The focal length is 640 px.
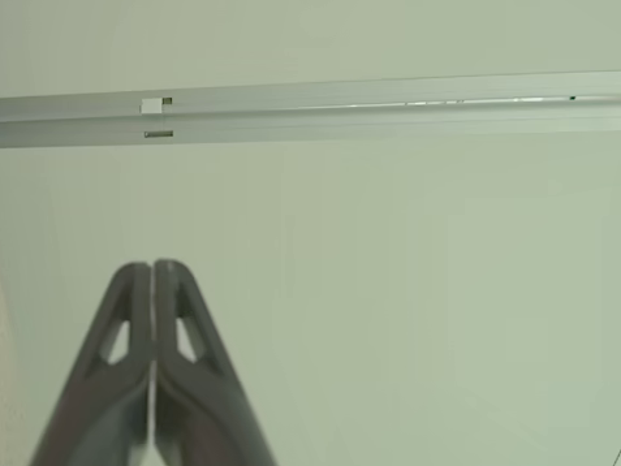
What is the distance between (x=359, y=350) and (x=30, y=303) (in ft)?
1.508

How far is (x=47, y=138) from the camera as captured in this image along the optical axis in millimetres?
708

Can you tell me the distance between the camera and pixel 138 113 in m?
0.715

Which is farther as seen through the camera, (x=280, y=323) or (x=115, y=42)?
(x=280, y=323)

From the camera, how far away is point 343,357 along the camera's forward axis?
90.9cm

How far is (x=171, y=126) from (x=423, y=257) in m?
0.342

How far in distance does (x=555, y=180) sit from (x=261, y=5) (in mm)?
375

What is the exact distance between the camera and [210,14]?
0.669m

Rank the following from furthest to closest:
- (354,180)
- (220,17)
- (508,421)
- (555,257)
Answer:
(508,421) > (555,257) > (354,180) > (220,17)

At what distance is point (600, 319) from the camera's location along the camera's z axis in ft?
2.983

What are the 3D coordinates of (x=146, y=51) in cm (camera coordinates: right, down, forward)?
(-17.6, -20.2, 68.2)

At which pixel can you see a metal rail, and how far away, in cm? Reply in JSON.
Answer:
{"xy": [444, 103], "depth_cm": 72.2}

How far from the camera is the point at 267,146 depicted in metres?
0.737

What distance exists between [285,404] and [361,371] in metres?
0.118

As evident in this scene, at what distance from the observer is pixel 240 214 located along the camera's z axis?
2.559 ft

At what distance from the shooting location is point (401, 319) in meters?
0.881

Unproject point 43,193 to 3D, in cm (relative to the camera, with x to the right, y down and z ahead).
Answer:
(-32.9, -5.2, 74.9)

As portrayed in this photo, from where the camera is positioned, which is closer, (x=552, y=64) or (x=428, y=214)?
(x=552, y=64)
